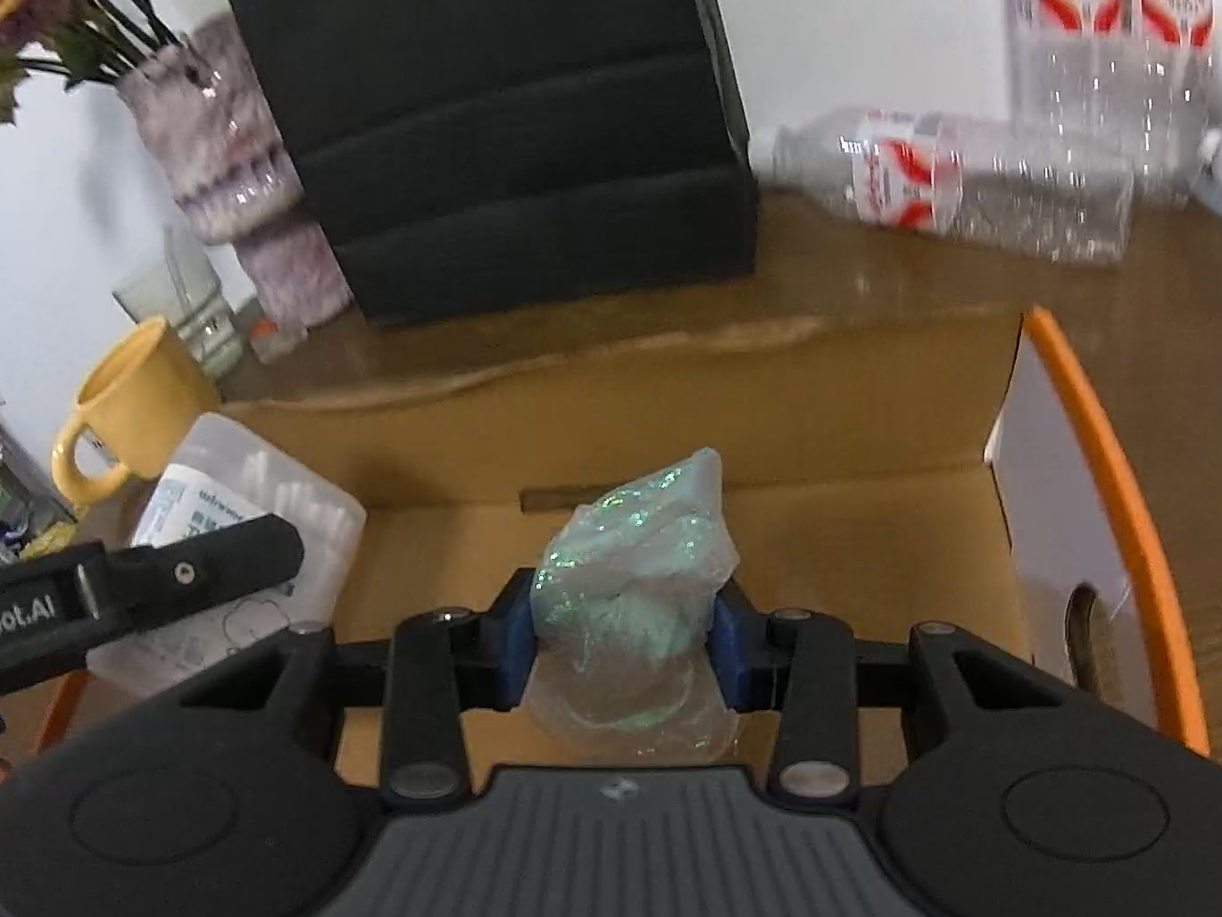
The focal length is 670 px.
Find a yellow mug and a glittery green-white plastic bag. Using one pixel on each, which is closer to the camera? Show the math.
Yellow mug: at (131, 401), depth ≈ 34.9 cm
Glittery green-white plastic bag: at (635, 587), depth ≈ 12.1 cm
Depths: 12.1 < 34.9
Closer to the camera: glittery green-white plastic bag
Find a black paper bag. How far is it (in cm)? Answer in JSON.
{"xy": [487, 52], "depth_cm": 28.5}
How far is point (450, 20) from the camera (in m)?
0.27
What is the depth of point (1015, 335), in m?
0.17
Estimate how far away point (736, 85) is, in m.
0.36
